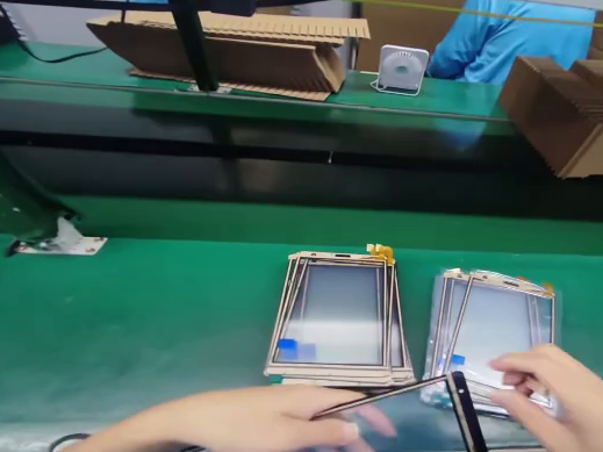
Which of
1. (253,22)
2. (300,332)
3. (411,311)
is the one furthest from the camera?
(253,22)

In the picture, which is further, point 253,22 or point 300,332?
point 253,22

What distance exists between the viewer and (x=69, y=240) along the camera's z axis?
0.58 meters

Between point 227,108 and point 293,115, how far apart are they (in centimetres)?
19.5

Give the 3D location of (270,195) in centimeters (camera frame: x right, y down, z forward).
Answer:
(-9.5, -13.6, 131.5)

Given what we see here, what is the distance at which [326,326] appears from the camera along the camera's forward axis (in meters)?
0.42

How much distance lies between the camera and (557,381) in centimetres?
19.2

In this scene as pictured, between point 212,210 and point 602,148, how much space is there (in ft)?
2.57

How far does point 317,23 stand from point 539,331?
108.4cm

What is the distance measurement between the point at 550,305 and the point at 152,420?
0.46m

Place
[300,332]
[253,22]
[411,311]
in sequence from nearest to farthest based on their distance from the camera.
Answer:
[300,332] < [411,311] < [253,22]

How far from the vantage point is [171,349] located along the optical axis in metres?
0.45

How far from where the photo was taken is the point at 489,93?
127.7cm

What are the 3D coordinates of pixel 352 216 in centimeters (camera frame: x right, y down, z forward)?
(10.2, -2.4, 72.6)

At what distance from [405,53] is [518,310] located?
958mm

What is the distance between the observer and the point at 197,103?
3.815 ft

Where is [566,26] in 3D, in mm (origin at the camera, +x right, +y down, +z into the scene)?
(844, -856, 1054)

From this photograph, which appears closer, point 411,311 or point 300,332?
point 300,332

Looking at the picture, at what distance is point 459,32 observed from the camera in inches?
47.43

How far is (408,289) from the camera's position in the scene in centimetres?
49.2

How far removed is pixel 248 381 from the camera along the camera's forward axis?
0.40 m

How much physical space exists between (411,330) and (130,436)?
1.018ft
